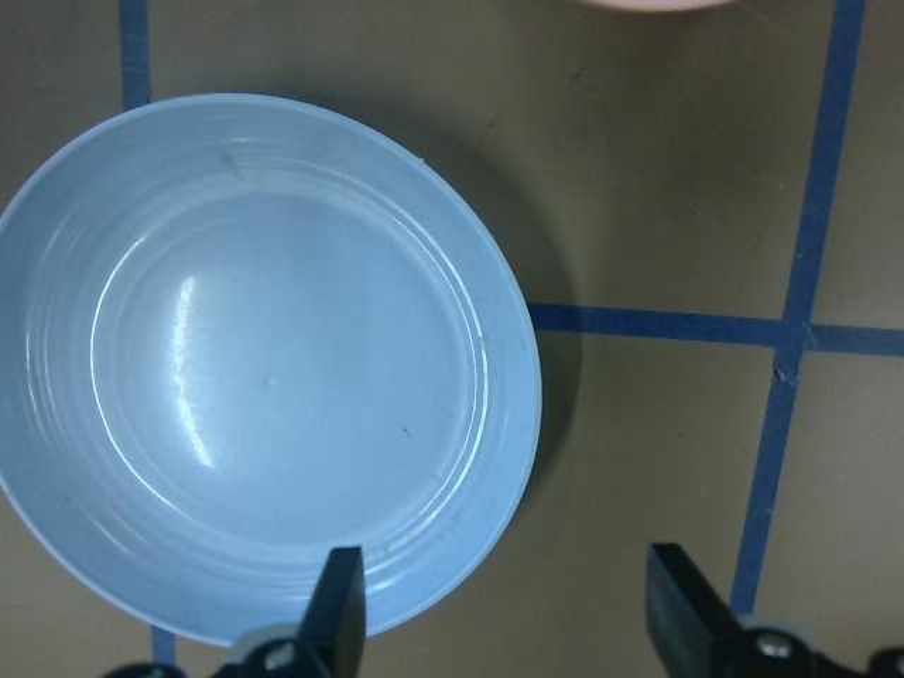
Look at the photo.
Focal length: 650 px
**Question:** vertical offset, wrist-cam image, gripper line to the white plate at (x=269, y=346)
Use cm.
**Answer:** Up by 4.8 cm.

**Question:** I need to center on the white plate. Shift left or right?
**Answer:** Left.

